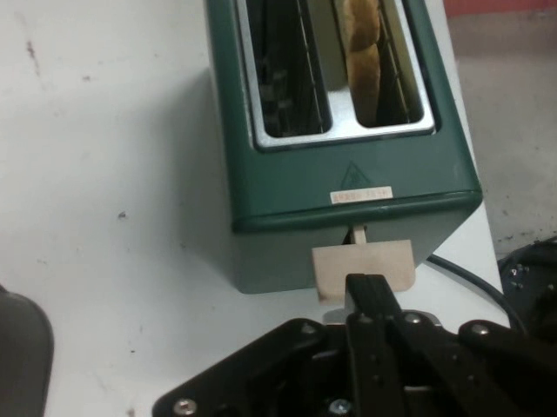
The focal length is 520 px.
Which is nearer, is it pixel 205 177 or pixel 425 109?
pixel 425 109

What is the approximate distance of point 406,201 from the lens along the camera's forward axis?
0.263 metres

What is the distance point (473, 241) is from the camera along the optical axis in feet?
1.411

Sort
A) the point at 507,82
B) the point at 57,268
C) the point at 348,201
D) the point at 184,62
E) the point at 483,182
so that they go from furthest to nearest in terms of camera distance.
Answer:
the point at 507,82 > the point at 483,182 > the point at 184,62 > the point at 57,268 > the point at 348,201

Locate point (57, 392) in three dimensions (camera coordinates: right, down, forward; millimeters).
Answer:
(-156, 130, 373)

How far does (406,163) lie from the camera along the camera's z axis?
269mm

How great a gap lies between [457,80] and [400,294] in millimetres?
201

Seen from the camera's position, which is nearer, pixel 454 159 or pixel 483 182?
pixel 454 159

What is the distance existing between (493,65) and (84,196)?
107.8 centimetres

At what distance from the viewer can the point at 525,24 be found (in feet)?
4.192

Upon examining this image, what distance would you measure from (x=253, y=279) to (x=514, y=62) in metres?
1.118

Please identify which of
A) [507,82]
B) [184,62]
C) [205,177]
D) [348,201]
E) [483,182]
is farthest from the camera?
[507,82]

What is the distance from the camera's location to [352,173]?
26.7cm

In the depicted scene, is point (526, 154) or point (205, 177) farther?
point (526, 154)

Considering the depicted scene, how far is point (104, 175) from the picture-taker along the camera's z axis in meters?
0.439

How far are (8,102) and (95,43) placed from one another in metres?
0.094

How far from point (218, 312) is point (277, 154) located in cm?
17.4

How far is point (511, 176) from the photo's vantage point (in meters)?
1.111

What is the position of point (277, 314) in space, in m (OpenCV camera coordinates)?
(-0.001, 0.081, 0.401)

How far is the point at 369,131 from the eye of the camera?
0.907 feet

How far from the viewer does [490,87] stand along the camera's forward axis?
3.947ft

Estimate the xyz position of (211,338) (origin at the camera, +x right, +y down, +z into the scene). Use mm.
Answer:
(-50, 97, 392)

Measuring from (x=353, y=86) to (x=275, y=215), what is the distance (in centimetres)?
8.8
